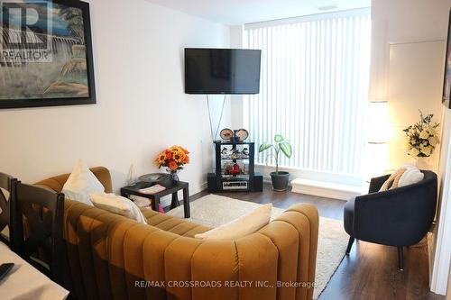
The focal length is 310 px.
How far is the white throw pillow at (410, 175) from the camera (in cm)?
259.6
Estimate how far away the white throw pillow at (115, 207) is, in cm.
200.2
